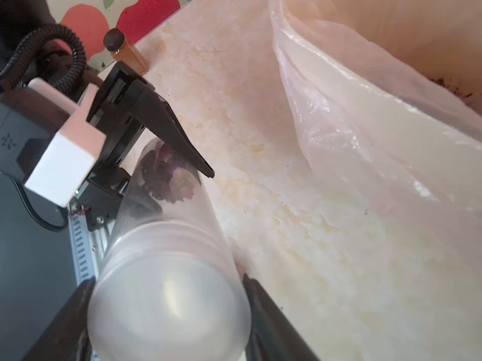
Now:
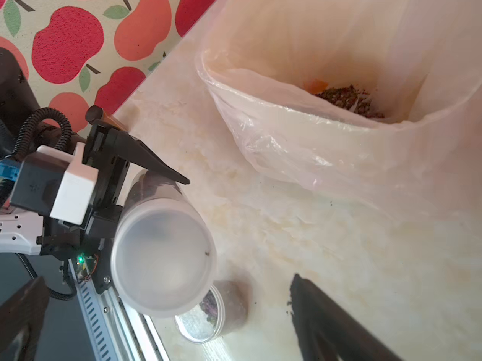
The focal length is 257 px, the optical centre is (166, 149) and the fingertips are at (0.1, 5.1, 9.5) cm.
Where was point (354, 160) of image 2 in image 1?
[477, 204]
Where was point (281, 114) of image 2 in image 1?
[387, 109]
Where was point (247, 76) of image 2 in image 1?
[345, 37]
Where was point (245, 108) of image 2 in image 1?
[324, 84]
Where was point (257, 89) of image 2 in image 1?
[361, 61]
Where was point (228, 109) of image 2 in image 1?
[296, 78]
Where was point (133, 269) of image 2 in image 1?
[123, 327]
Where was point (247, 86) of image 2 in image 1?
[344, 54]
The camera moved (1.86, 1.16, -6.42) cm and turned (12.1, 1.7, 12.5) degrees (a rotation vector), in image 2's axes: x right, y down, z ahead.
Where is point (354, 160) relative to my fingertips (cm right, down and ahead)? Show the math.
Match in image 1: (477, 204)
Lens distortion: small
Without the rotation = (477, 204) rotated by (-12.1, -1.7, -12.5) degrees = (481, 190)
Parallax in x = 481 - 354 = 127 px
Pixels from centre = 481 - 166 = 315 px
Depth = (focal length * move right - pixels from centre * move ahead) / parallax = (257 * 1.86 - 315 * (-6.42)) / 127 = (478.02 - (-2022.3)) / 127 = 2500.32 / 127 = 19.7 cm
Right of the camera = (x - centre x) * depth / focal length = (354 - 166) * 19.7 / 257 = 14.4 cm
Down from the camera = (y - centre y) * depth / focal length = (160 - 149) * 19.7 / 257 = 0.8 cm
From the fingertips = (right, down, depth) - fingertips = (14.4, 0.8, 19.7) - (0.1, 5.1, 9.5) = (14.3, -4.3, 10.2) cm
Between the fingers? no
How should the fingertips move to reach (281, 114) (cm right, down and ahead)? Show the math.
Match in image 1: (387, 109)
Lens distortion: small
Without the rotation = (387, 109) rotated by (-12.1, -1.7, -12.5) degrees = (361, 120)
Parallax in x = 361 - 281 = 80 px
Pixels from centre = 361 - 166 = 195 px
Depth = (focal length * move right - pixels from centre * move ahead) / parallax = (257 * 1.86 - 195 * (-6.42)) / 80 = (478.02 - (-1251.9)) / 80 = 1729.92 / 80 = 21.6 cm
Right of the camera ≈ 9.7 cm
Down from the camera ≈ -2.7 cm
From the fingertips = (right, down, depth) - fingertips = (9.7, -2.7, 21.6) - (0.1, 5.1, 9.5) = (9.6, -7.8, 12.1) cm
Between the fingers? no
